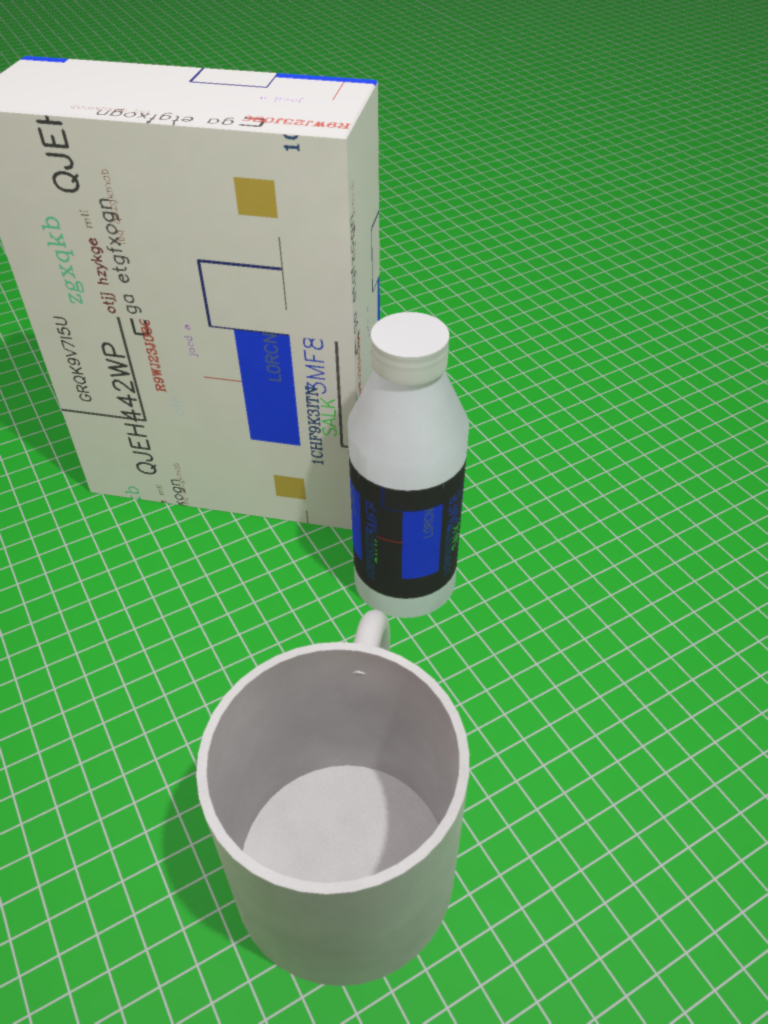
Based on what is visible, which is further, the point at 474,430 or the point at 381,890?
the point at 474,430

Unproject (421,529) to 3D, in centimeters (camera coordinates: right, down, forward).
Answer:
(1.6, 0.8, 37.0)

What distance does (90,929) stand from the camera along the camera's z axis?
0.32 metres

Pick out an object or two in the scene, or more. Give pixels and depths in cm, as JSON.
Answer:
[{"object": "mug", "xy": [337, 805], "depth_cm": 34.4}, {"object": "box", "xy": [198, 274], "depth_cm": 35.8}]

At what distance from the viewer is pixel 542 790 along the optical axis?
353mm

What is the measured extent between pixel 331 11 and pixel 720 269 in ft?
2.30

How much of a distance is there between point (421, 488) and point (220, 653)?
0.13 m

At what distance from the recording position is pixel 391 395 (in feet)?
1.09

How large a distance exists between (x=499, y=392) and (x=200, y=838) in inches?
12.59

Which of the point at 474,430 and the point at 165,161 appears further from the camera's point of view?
the point at 474,430

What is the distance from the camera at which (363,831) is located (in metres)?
0.34

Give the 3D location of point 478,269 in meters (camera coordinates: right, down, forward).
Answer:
(0.071, -0.182, 0.639)

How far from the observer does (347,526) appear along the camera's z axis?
453 mm

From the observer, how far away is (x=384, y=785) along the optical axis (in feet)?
1.15

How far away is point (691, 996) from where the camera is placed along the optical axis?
29.9 cm

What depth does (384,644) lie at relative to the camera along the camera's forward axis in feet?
1.13

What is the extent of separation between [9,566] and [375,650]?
9.39 inches

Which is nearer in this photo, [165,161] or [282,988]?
[282,988]
